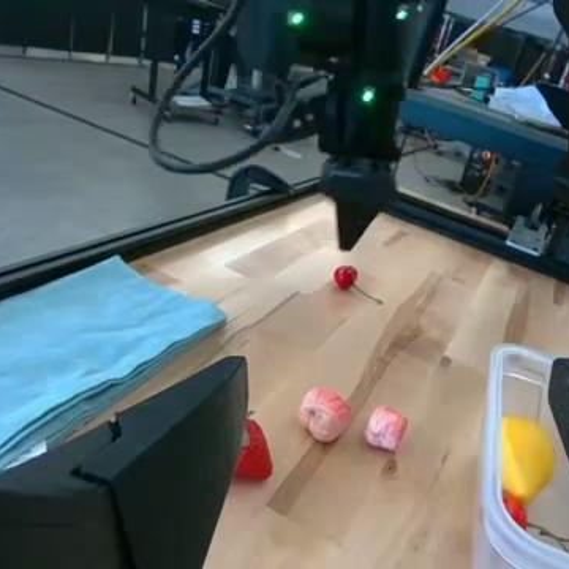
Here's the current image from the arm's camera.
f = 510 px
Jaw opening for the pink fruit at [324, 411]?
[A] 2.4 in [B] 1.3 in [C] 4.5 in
B

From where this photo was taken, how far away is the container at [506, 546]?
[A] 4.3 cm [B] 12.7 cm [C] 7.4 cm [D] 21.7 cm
D

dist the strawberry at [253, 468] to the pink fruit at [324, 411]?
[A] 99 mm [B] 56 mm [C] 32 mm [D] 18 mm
B

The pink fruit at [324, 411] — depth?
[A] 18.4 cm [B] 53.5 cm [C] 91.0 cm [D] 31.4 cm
D

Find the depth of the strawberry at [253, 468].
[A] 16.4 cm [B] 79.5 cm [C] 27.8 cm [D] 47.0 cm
C

